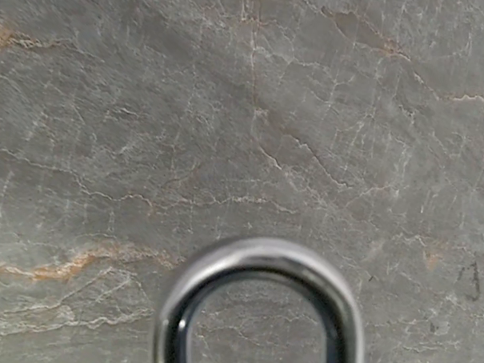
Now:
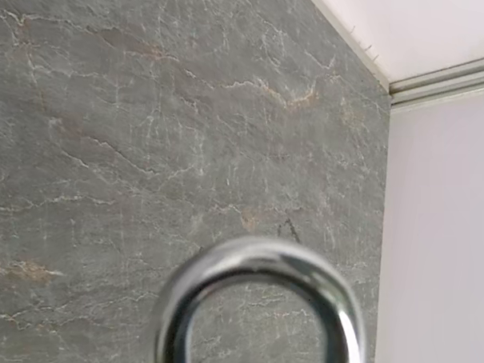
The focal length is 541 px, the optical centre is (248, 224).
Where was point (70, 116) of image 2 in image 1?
[277, 108]
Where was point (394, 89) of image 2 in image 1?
out of view
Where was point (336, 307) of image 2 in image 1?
moved
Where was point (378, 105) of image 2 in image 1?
out of view
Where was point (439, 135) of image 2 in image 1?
out of view
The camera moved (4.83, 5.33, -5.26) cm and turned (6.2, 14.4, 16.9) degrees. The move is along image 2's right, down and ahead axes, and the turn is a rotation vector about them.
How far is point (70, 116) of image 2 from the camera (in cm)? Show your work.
Match in image 1: (277, 108)
Lens distortion: small, but non-square pixels can throw off triangulation
Depth by eye ≈ 40.2 cm
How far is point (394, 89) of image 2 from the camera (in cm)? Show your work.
Match in image 1: out of view, so can't triangulate
Depth by eye ≈ 89.8 cm
